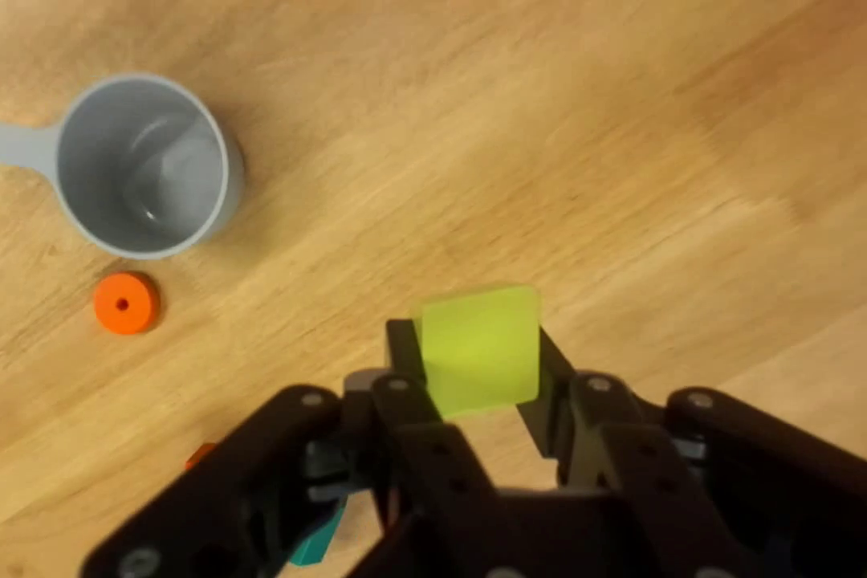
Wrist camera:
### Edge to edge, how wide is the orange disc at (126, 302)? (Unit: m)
0.038

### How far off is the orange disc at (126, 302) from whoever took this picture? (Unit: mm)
349

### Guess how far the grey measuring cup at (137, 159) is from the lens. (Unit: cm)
33.5

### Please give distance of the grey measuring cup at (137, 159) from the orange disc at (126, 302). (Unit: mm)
84

